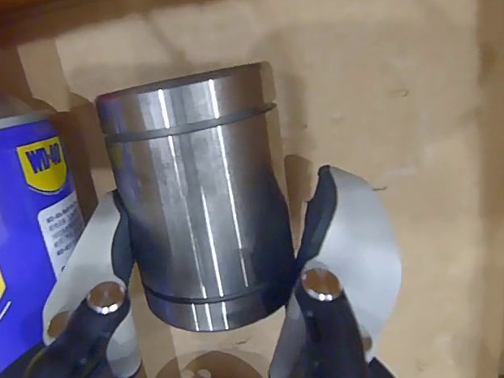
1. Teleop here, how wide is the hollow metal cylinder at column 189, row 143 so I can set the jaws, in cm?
Best guess: 4.3 centimetres.
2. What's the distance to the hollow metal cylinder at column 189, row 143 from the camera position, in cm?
9.3 centimetres.
